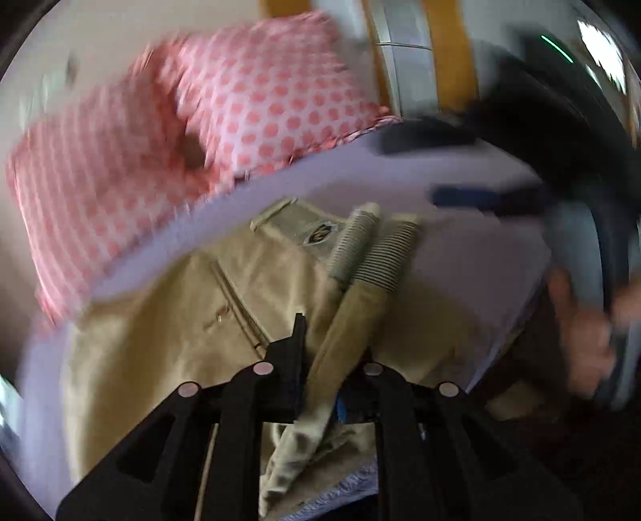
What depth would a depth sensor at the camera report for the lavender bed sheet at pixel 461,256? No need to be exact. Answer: I'd estimate 6 inches.
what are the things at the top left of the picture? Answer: pink patterned pillows with ruffled edges
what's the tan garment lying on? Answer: a bed with a lavender sheet
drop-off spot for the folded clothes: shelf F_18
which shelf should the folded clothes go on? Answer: shelf F_18
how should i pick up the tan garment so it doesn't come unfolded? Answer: grip the folded layers together, sleeves included, and lift it slowly while supporting it from below.
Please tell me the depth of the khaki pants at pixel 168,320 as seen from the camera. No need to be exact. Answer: 6 inches or so.
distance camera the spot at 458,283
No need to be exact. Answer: About 6 inches.
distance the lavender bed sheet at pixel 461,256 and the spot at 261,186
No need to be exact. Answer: ~12 inches
